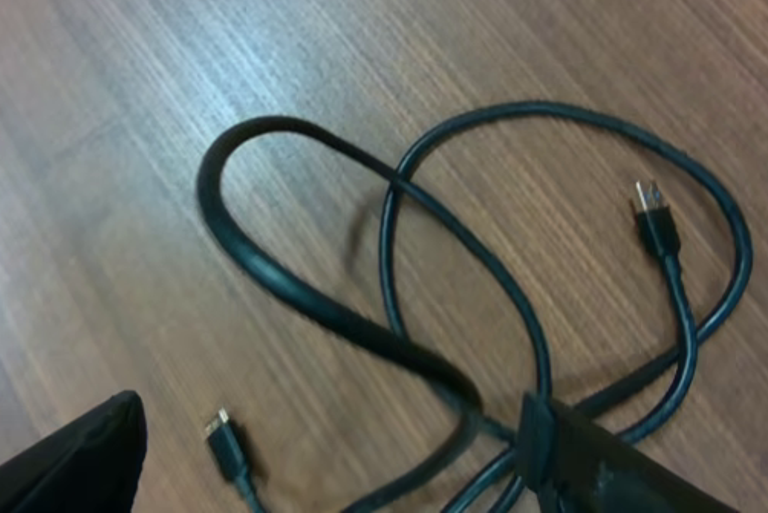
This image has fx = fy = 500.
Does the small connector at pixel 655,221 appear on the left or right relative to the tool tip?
Right.

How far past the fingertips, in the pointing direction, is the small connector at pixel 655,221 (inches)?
4.6 inches.

